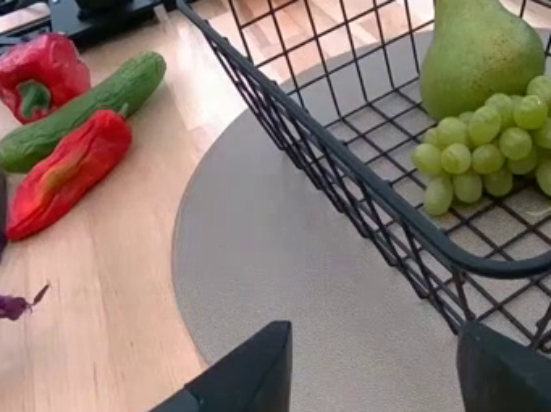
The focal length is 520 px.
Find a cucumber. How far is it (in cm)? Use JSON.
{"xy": [125, 89], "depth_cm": 44.0}
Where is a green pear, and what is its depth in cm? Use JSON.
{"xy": [487, 57], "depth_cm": 28.4}
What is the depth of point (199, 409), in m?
0.068
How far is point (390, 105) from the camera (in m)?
0.396
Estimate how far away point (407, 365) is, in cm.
25.1
